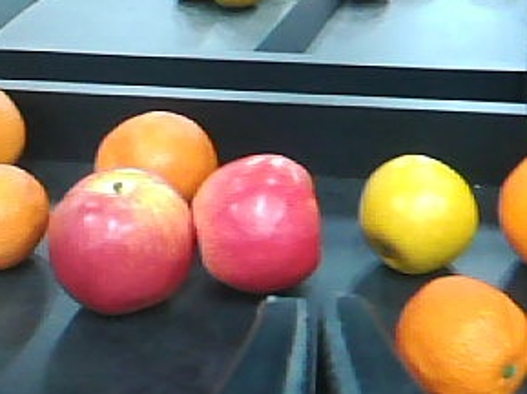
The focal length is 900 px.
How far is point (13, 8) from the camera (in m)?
1.238
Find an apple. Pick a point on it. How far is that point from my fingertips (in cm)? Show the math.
Where the fingertips would meet: at (313, 366), depth ≈ 12.0 cm
Apple: at (119, 227), depth ≈ 56.4 cm
Ahead = object depth - fingertip depth = 56.4 - 12.0 = 44.4 cm
Right of the fingertips ≈ -12.0 cm
Down from the fingertips ≈ 2.4 cm
Straight-line distance = √(ahead² + right² + down²) = √(44.4² + (-12.0)² + 2.4²) = 46.1 cm
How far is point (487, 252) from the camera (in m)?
0.676
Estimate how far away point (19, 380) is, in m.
0.540
